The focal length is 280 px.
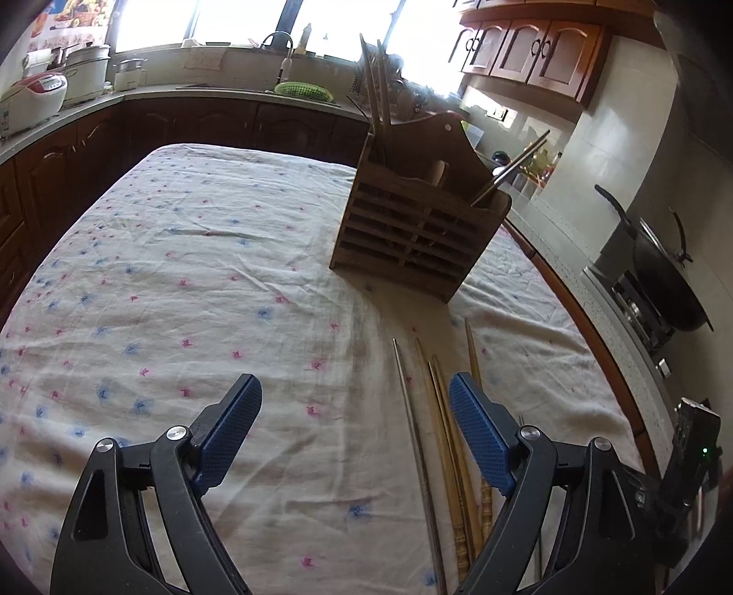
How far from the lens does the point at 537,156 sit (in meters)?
0.956

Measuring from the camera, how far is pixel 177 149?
400 mm

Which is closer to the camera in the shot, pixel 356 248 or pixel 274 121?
pixel 356 248

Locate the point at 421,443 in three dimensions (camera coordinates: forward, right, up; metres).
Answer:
(0.176, 0.048, -0.100)

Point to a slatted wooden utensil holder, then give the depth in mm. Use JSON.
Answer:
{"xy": [422, 219], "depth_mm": 244}

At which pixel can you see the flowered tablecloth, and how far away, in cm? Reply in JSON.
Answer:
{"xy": [183, 284], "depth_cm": 20.8}

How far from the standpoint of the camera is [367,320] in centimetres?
24.8

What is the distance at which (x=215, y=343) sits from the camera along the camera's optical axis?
0.183m

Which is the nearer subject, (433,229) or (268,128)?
(433,229)

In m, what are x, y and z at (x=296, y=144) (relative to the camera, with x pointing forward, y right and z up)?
(1.113, -0.253, 0.696)

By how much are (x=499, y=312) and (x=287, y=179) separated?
0.367m

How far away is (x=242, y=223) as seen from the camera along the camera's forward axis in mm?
295

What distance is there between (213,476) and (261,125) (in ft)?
4.266

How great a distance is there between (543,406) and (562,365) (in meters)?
0.102

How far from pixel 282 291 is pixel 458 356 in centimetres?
17.2

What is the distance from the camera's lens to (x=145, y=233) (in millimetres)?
235

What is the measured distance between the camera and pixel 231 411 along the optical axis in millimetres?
86

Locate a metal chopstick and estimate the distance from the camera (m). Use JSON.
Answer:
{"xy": [413, 434], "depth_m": 0.180}

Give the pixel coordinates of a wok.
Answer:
[664, 279]

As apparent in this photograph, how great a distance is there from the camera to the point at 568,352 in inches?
12.67

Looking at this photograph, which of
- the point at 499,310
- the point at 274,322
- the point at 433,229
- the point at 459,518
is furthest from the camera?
the point at 499,310
